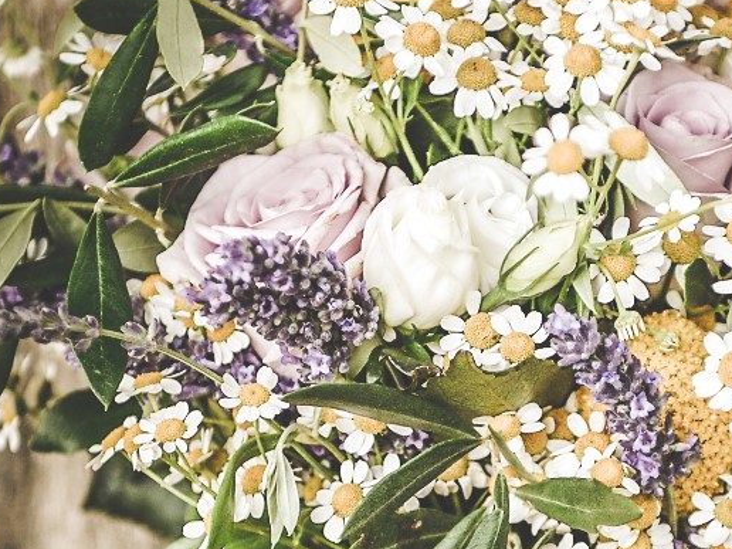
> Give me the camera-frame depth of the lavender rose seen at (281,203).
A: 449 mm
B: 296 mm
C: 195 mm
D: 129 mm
A
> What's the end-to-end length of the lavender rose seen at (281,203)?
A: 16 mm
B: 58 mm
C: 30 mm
B
